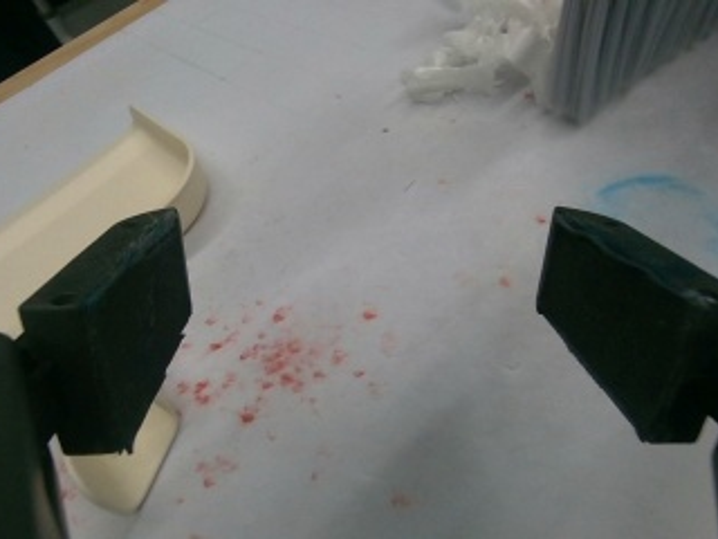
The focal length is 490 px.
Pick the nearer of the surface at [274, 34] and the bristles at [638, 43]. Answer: The bristles at [638, 43]
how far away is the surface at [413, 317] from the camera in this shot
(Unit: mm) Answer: 158 millimeters
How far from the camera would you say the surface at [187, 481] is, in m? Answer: 0.140 meters
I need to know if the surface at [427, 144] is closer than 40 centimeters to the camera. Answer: Yep
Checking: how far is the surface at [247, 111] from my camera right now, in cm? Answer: 25.4 centimeters
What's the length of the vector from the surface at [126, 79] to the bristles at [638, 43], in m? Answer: 0.288 meters
